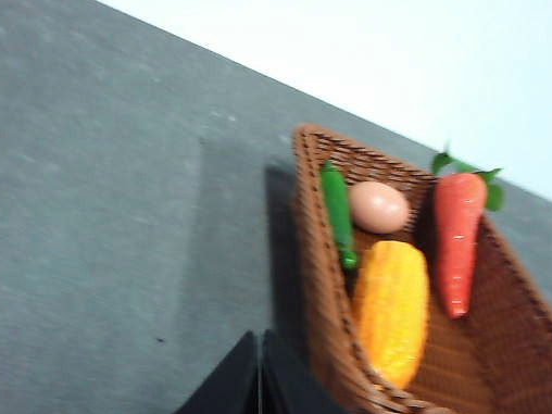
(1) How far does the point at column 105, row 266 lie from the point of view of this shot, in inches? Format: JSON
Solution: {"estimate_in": 11.9}
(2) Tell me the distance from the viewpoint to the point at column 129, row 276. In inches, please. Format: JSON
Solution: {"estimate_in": 12.0}
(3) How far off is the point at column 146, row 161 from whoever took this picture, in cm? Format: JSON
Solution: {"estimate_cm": 41.8}
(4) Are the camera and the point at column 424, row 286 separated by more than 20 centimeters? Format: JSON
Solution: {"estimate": true}
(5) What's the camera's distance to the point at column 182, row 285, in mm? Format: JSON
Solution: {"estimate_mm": 318}
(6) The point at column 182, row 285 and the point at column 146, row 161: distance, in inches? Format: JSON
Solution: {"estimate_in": 5.6}
